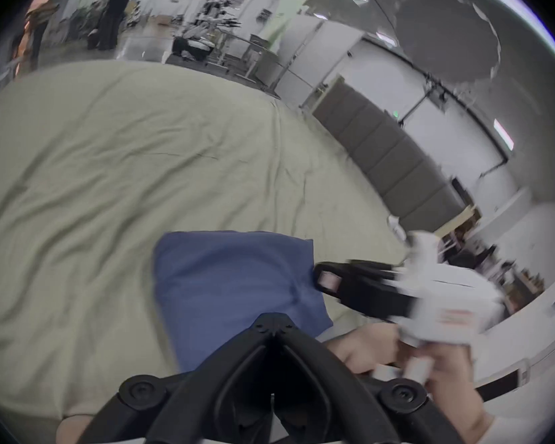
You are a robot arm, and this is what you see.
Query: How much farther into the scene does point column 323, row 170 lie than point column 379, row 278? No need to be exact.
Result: Estimated 487 mm.
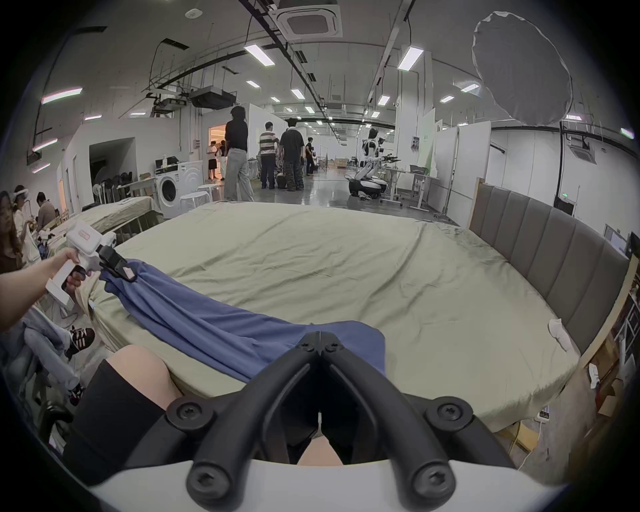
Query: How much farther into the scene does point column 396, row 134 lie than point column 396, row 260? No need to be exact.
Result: Estimated 4428 mm.
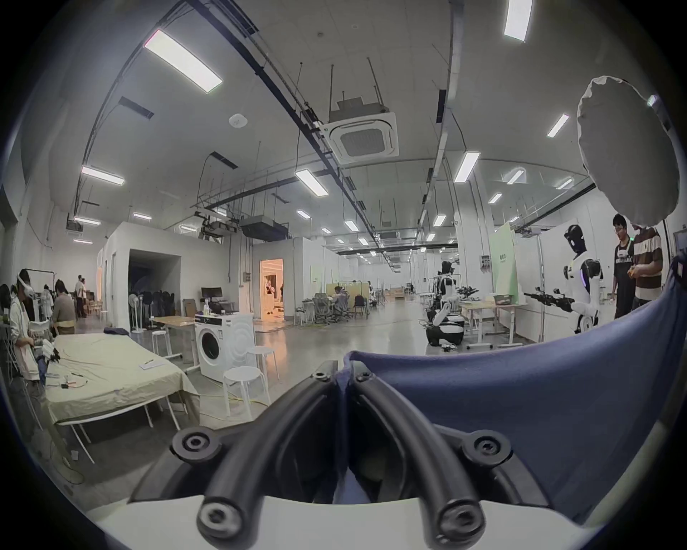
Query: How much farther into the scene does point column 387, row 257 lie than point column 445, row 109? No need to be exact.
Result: Estimated 5337 mm.
